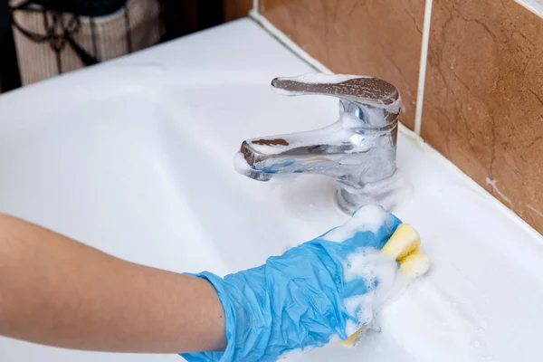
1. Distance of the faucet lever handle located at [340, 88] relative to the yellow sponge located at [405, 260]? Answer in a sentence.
A string stretched from the yellow sponge located at [405, 260] to the faucet lever handle located at [340, 88] would measure 148 millimetres.
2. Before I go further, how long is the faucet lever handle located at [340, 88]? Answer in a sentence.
End to end, the faucet lever handle located at [340, 88] spans about 102 millimetres.
